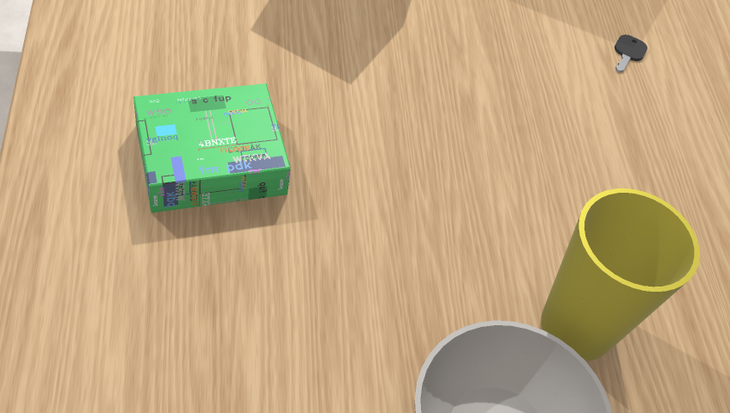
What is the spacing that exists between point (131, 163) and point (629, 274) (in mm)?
321

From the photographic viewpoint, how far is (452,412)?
504 millimetres

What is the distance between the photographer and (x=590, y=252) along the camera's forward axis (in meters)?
0.465

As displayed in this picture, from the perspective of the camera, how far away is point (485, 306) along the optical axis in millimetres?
553

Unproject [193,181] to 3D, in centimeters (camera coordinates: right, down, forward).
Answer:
(-10.5, -1.5, 54.3)

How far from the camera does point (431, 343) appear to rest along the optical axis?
1.747 ft

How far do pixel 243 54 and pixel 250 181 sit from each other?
0.439ft

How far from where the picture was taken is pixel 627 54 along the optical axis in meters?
0.709

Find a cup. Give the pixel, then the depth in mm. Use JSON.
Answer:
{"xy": [630, 252], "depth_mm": 523}

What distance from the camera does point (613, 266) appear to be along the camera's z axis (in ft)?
1.761

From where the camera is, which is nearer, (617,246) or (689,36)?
(617,246)

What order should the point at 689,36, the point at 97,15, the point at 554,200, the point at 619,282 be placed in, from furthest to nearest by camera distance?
the point at 689,36
the point at 97,15
the point at 554,200
the point at 619,282

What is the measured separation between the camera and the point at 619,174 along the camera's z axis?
0.636 m

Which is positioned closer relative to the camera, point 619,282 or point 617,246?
point 619,282

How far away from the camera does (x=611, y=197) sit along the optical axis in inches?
19.43

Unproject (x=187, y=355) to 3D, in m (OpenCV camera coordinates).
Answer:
(-0.101, 0.085, 0.505)

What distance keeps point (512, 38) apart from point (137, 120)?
0.306 metres

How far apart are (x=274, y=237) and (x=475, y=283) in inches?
5.13
